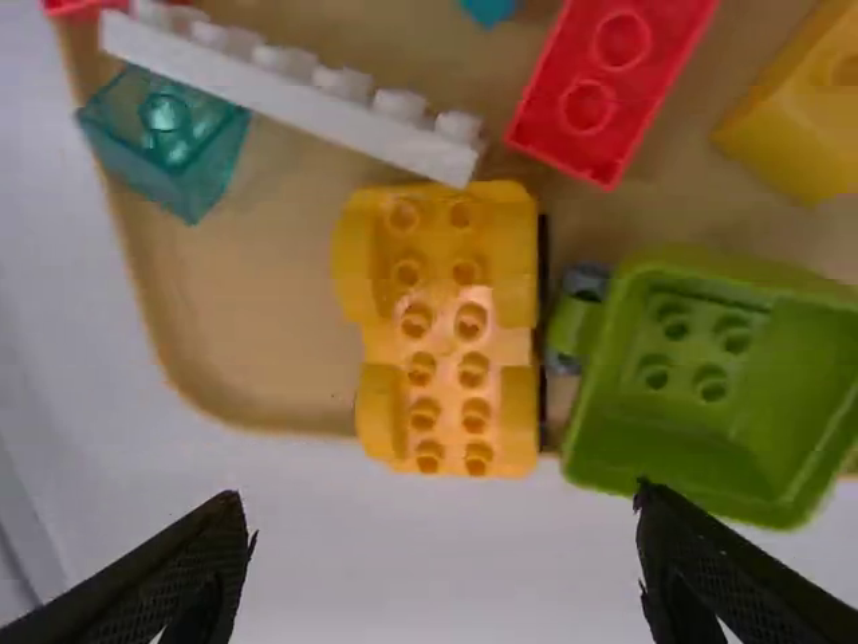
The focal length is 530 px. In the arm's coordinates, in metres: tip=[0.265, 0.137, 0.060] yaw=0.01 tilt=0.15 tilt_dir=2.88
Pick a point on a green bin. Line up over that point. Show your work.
Green bin: at (699, 403)
Going straight down, the gripper lands at: (473, 359)
Offset right in the image ~ 0.062 m
Offset up in the image ~ -0.008 m
Image right, in the arm's axes = (cos(yaw), sin(yaw)) = (cos(0.01), sin(0.01)) = (1.000, 0.010)
Image up, in the arm's axes = (-sin(yaw), cos(yaw)) = (-0.010, 1.000)
Move = offset right * image right + offset up * image up = 0.062 * (1.000, 0.010) + (-0.008) * (-0.010, 1.000) = (0.062, -0.007) m
Target = tip + move = (0.265, 0.137) + (0.062, -0.007) = (0.327, 0.130) m
Distance to move = sqrt(0.062**2 + (-0.007)**2) = 0.062 m
Lined up to begin with (within 0.02 m)? 0.062 >= 0.02, so no
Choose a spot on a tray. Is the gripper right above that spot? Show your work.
Tray: at (268, 322)
Going straight down, the gripper lands at: (473, 359)
Offset right in the image ~ -0.078 m
Offset up in the image ~ -0.006 m, after correcting for the viewing angle (in raw pixels, the point is above the landing spot)
Image right, in the arm's axes = (cos(yaw), sin(yaw)) = (cos(0.01), sin(0.01)) = (1.000, 0.010)
Image up, in the arm's axes = (-sin(yaw), cos(yaw)) = (-0.010, 1.000)
Move = offset right * image right + offset up * image up = -0.078 * (1.000, 0.010) + (-0.006) * (-0.010, 1.000) = (-0.078, -0.007) m
Target = tip + move = (0.265, 0.137) + (-0.078, -0.007) = (0.187, 0.130) m
Distance to move = sqrt((-0.078)**2 + (-0.007)**2) = 0.078 m
Lined up (within 0.02 m)? 0.078 >= 0.02, so no
